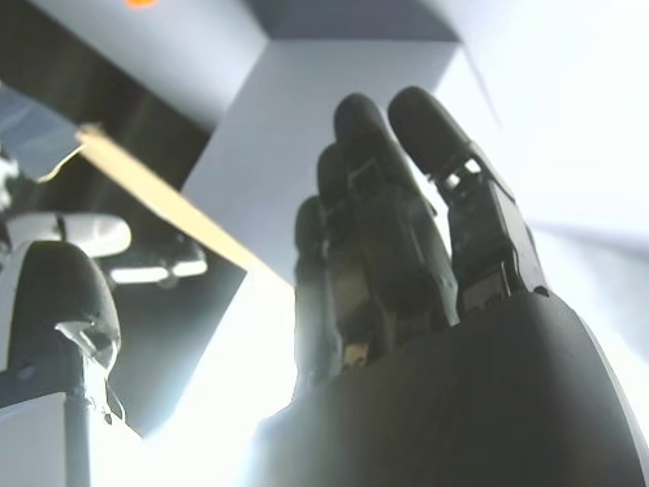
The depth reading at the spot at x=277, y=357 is 0.58m.
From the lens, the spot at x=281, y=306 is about 0.61m away.
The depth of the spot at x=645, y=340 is 0.34m.
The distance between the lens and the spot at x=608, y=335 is 0.35m.
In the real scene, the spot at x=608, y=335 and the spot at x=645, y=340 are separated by 0.03m, point to point.
